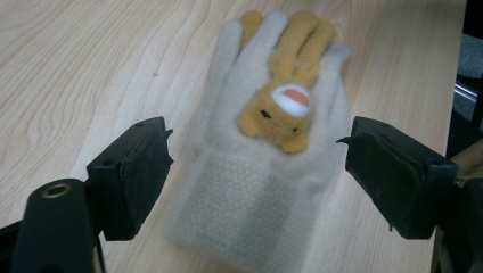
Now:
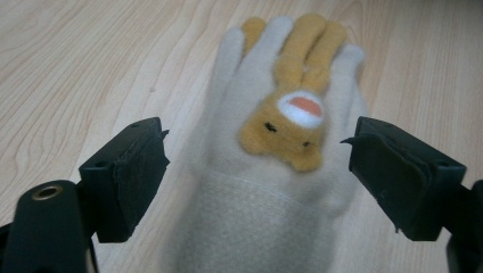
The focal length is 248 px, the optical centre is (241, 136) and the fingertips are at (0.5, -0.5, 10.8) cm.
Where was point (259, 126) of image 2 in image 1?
[256, 112]
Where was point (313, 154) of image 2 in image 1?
[300, 138]
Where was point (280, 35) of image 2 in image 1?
[276, 30]
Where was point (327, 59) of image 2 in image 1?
[317, 55]
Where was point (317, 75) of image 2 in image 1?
[307, 70]
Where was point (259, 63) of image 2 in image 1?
[256, 55]
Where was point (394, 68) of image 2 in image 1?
[376, 66]
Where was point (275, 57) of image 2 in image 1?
[270, 51]
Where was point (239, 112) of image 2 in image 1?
[238, 99]
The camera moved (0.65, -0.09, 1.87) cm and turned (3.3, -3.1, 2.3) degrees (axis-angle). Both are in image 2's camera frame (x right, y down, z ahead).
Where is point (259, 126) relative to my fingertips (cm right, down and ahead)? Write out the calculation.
Match in image 1: (256, 112)
Lens distortion: small
With the camera's turn undone = (256, 112) rotated by (-3.3, 3.1, -2.3) degrees = (269, 125)
Shift in x = 269 − 259 = 10 px
Pixels from centre = 269 − 241 = 28 px
Depth = (focal length × move right − pixels from centre × move ahead) ÷ shift = (248 × 0.65 − 28 × 1.87) ÷ 10 = (161.2 − 52.36) ÷ 10 = 108.84 ÷ 10 = 10.9 cm
Right of the camera = (x − centre x) × depth ÷ focal length = (259 − 241) × 10.9 ÷ 248 = 0.8 cm
Down from the camera = (y − centre y) × depth ÷ focal length = (126 − 136) × 10.9 ÷ 248 = -0.4 cm
Offset = (right, down, depth) − fingertips = (0.8, -0.4, 10.9) − (0.5, -0.5, 10.8) = (0.3, 0.1, 0.1) cm
Between the fingers? yes
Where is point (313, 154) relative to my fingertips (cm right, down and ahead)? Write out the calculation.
Match in image 1: (300, 138)
Lens distortion: small
With the camera's turn undone = (300, 138) rotated by (-3.3, 3.1, -2.3) degrees = (315, 150)
Shift in y = 150 − 154 = -4 px, too small to triangulate
Estimated depth ≈ 11.4 cm
Right of the camera = (x − centre x) × depth ÷ focal length = (313 − 241) × 11.4 ÷ 248 = 3.3 cm
Down from the camera = (y − centre y) × depth ÷ focal length = (154 − 136) × 11.4 ÷ 248 = 0.8 cm
Offset = (right, down, depth) − fingertips = (3.3, 0.8, 11.4) − (0.5, -0.5, 10.8) = (2.8, 1.3, 0.6) cm
Between the fingers? maybe
